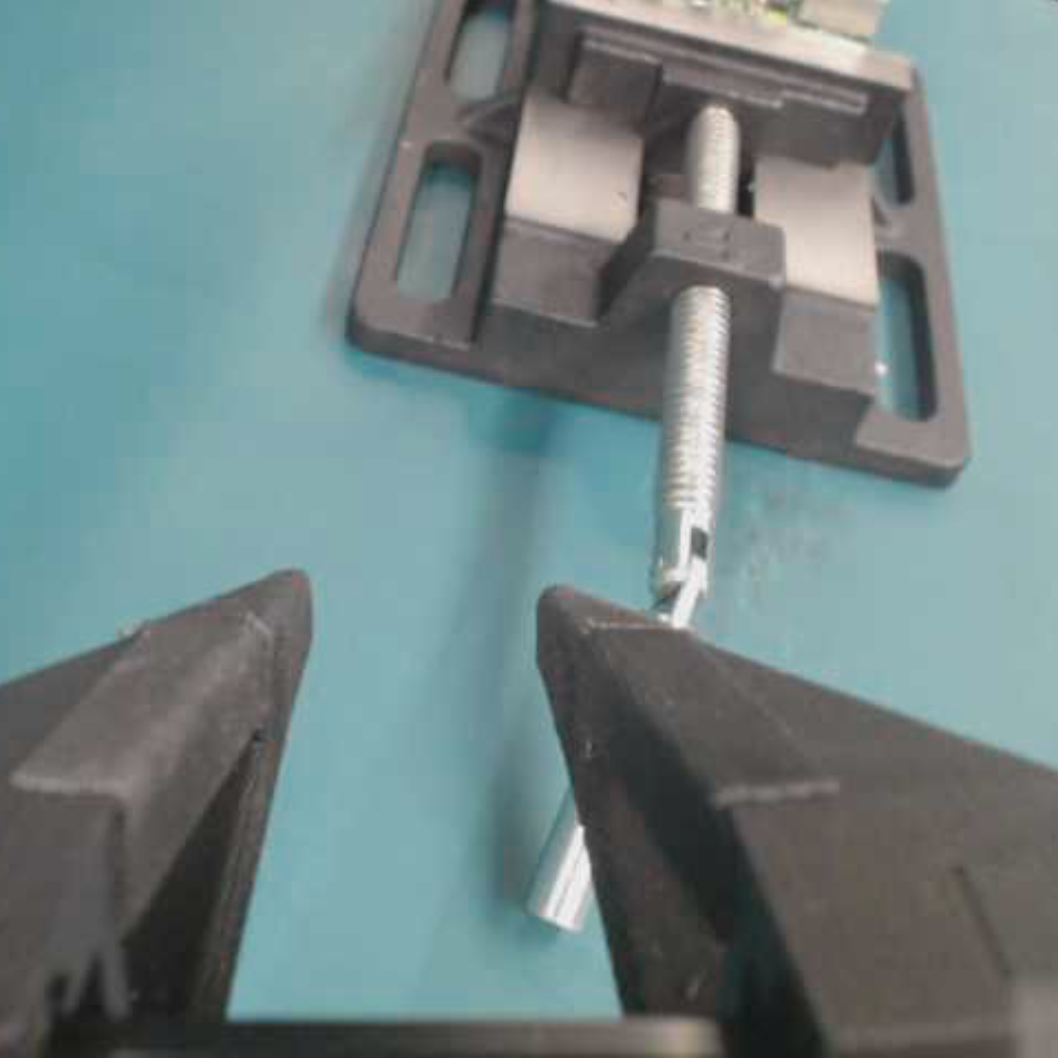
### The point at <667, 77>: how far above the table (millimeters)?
44 millimeters

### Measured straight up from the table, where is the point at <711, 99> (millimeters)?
42 millimeters

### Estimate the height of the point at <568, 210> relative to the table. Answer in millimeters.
26 millimeters

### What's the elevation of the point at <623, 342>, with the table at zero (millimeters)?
22 millimeters

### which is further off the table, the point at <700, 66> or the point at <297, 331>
the point at <700, 66>

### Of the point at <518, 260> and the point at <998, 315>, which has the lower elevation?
the point at <998, 315>

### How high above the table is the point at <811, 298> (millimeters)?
26 millimeters

